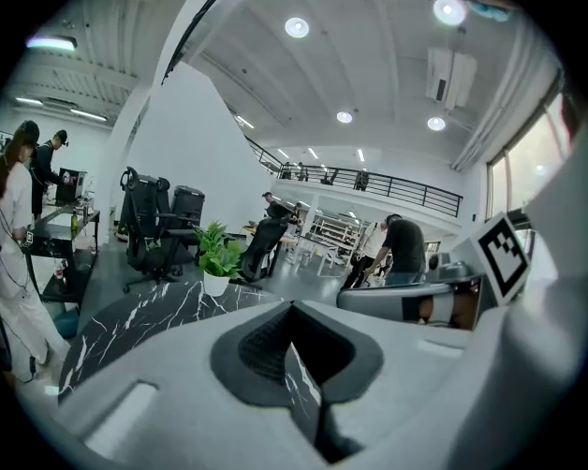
[request] The surface at column 228, row 247 or the surface at column 249, row 168: which one is farther away from the camera?
[reply] surface at column 249, row 168
[request] For this image, determine the depth of the surface at column 180, row 301. Use centimeters. A rough figure will do. Digits only.
[reply] 37
[request] What's the z-distance of the surface at column 179, row 204 from the camera? Use centimeters. A rough figure will do. Digits only.
[reply] 203
[request] farther from camera: the surface at column 200, row 199 or the surface at column 182, row 248?
[reply] surface at column 200, row 199
